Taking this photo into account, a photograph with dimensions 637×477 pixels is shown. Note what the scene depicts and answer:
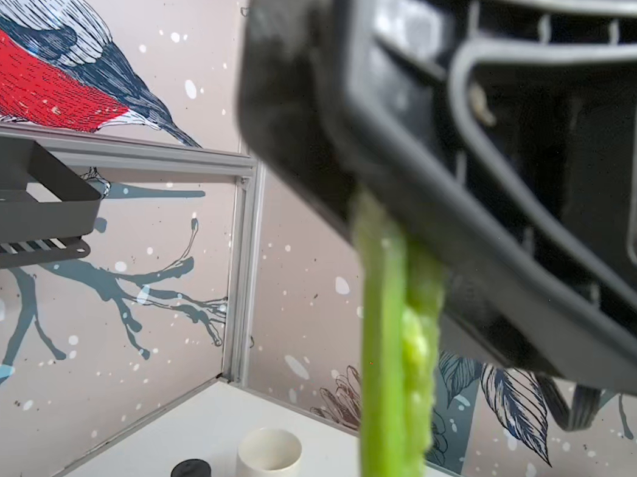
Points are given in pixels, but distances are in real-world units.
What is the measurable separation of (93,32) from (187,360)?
52.4 centimetres

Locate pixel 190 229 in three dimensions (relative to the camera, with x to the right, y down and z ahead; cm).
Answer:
(-22.0, -1.2, 77.0)

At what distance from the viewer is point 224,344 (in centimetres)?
90.9

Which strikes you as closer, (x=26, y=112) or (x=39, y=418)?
(x=26, y=112)

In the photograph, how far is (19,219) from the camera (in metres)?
0.379

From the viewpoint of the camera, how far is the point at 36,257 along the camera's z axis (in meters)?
0.417

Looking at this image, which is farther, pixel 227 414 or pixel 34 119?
pixel 227 414

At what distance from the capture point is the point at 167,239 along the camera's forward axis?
29.03 inches

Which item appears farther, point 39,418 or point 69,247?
point 39,418

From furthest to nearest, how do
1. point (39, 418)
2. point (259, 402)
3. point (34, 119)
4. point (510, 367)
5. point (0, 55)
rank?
point (259, 402) > point (39, 418) > point (34, 119) > point (0, 55) > point (510, 367)

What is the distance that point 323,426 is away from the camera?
0.743 metres

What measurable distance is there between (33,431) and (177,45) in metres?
0.554

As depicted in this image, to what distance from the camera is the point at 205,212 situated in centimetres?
79.6

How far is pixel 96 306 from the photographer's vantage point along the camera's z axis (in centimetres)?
65.2

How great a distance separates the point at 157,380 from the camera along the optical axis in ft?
2.526

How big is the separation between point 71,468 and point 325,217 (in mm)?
733

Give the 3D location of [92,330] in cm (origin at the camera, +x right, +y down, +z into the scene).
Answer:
(-32.6, 13.0, 65.3)

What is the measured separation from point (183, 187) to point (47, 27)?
0.266 metres

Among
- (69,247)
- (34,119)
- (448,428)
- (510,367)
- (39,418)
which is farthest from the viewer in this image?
(448,428)

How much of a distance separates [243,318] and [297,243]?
208mm

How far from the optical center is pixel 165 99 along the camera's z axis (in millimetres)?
685

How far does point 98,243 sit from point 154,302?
14.3 cm

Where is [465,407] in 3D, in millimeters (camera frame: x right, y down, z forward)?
(266, 286, 692)
